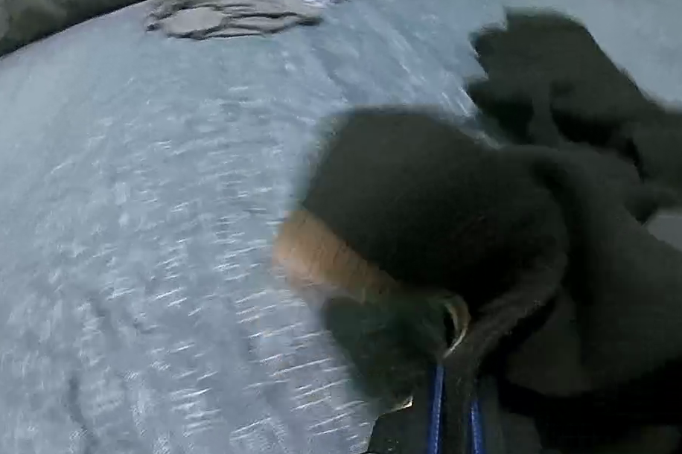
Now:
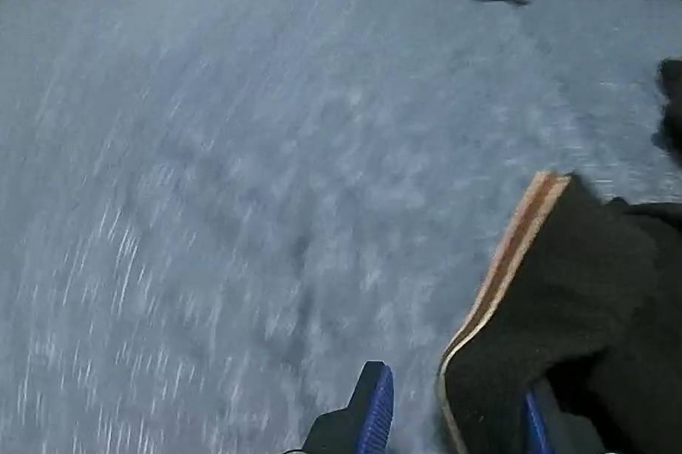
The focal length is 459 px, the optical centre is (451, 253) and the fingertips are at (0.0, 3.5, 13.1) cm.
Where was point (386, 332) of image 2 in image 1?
out of view
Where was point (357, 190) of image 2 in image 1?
[117, 304]
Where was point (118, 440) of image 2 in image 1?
out of view
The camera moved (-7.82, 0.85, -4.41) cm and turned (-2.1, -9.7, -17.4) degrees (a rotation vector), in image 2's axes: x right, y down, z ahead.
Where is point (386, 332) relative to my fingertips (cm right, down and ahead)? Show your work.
In image 1: out of view, so can't triangulate
Depth ≈ 20.9 cm
Right of the camera = (x - centre x) * depth / focal length = (386 - 451) * 20.9 / 459 = -3.0 cm
Down from the camera = (y - centre y) * depth / focal length = (332 - 253) * 20.9 / 459 = 3.6 cm
From the fingertips = (right, down, depth) - fingertips = (-3.0, 3.6, 20.9) - (0.0, 3.5, 13.1) = (-3.0, 0.1, 7.8) cm
Is that point where the fingertips would close? no
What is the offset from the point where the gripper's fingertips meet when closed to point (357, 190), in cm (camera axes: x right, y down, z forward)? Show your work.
In image 1: (117, 304)
Lens distortion: too large to triangulate
Depth ≈ 25.3 cm
Right of the camera = (x - centre x) * depth / focal length = (357 - 451) * 25.3 / 459 = -5.2 cm
Down from the camera = (y - centre y) * depth / focal length = (190 - 253) * 25.3 / 459 = -3.5 cm
From the fingertips = (right, down, depth) - fingertips = (-5.2, -3.5, 25.3) - (0.0, 3.5, 13.1) = (-5.2, -7.0, 12.2) cm
Is that point where the fingertips would close? no
